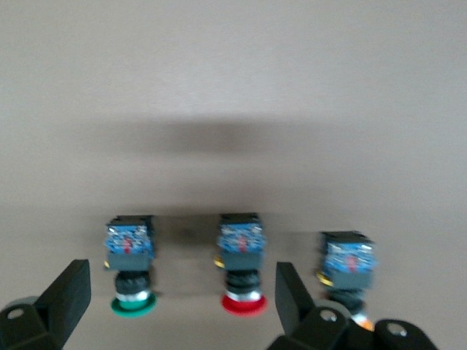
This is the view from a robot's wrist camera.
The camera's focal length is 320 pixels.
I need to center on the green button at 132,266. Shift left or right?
left
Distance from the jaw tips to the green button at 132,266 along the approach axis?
90 mm
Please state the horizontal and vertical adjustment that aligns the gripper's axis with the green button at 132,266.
left by 49 mm; down by 42 mm
